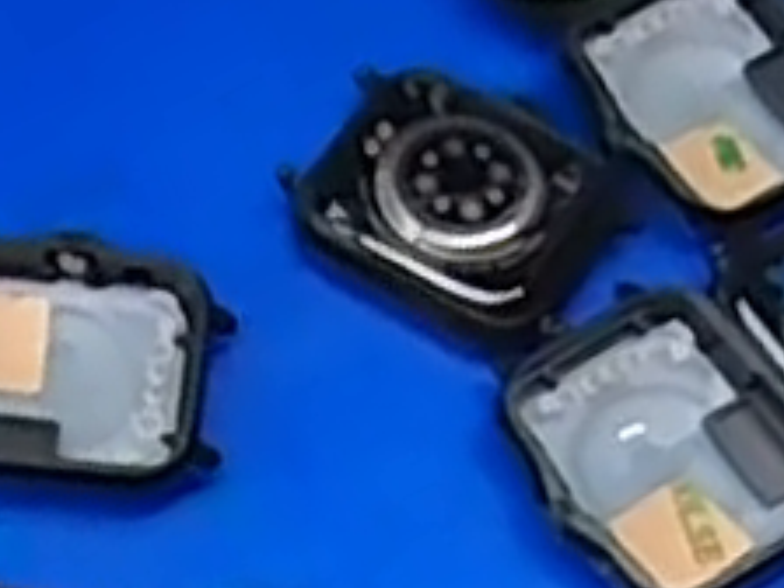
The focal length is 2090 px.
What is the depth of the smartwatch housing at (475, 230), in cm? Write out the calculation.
Opposite edges: (340, 125), (580, 288)
Physical span ≈ 4.3 cm
Span in the image = √((580 - 340)² + (288 - 125)²) = 290 px
Depth = focal length · physical span / span in the image = 2090 · 4.3 / 290 = 31.0 cm
